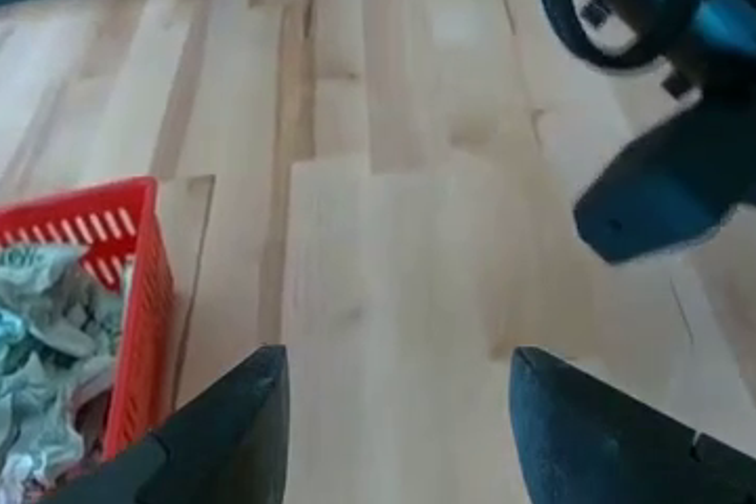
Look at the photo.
Query: how far r the fingers from the red basket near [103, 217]
A rough figure will do.
Result: 233 mm
